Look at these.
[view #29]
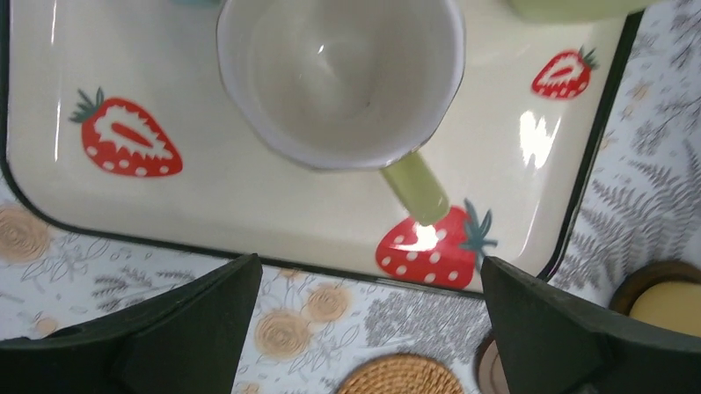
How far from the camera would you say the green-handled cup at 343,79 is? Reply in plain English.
Looking through the camera, the green-handled cup at 343,79 is about 235 millimetres away.
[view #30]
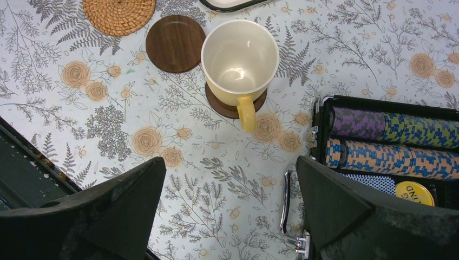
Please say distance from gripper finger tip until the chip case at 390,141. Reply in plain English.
Distance from the fingertips to the chip case at 390,141: 270 millimetres.
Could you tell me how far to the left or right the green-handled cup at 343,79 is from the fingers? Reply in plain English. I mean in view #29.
I need to move sideways to line up with the green-handled cup at 343,79, and the move is 18 millimetres left.
